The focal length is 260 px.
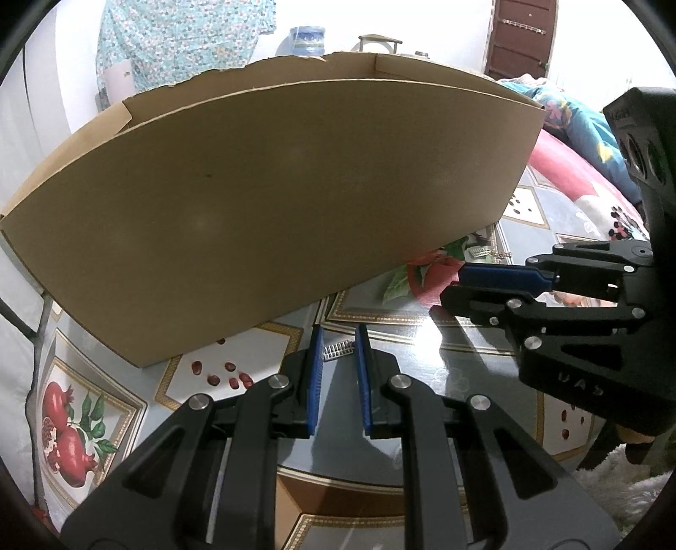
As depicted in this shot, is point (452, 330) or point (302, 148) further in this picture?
point (452, 330)

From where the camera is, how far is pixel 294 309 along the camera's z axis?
13.8cm

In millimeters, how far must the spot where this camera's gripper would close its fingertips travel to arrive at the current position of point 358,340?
22

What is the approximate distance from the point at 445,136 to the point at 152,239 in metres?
0.115

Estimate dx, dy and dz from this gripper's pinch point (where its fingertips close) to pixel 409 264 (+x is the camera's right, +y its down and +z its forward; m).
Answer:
(0.046, -0.038, 0.035)

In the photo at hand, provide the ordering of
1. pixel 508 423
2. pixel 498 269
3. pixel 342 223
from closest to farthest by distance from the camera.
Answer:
pixel 508 423 < pixel 342 223 < pixel 498 269

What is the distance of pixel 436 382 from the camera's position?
0.115 metres

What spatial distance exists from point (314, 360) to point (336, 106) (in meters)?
0.085

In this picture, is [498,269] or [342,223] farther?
[498,269]

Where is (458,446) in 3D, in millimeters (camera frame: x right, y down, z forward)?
(38, 56, 62)

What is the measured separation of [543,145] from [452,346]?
15.88 inches

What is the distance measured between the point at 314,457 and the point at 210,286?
0.280 feet

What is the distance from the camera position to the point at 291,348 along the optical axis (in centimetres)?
12.7

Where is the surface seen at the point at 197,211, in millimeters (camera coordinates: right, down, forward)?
(-42, -17, 68)

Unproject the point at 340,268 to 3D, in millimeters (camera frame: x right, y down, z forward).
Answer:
(0, -1, 129)

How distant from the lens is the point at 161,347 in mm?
103

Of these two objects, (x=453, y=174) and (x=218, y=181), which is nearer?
(x=218, y=181)

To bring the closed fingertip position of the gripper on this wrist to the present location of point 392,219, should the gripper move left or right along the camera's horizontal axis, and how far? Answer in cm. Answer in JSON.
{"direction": "right", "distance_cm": 2.5}

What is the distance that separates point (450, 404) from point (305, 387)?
0.047 m

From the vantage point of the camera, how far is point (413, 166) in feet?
0.319

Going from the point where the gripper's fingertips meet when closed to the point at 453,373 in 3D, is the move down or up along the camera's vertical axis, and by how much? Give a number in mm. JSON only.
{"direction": "down", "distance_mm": 19}

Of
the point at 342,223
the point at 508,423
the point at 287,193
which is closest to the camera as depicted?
the point at 508,423

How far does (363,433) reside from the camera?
10.0 centimetres

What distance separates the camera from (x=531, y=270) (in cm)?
11.2

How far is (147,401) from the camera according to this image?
0.098 meters

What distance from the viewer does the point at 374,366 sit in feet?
0.294

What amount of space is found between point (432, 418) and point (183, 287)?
9.6 centimetres
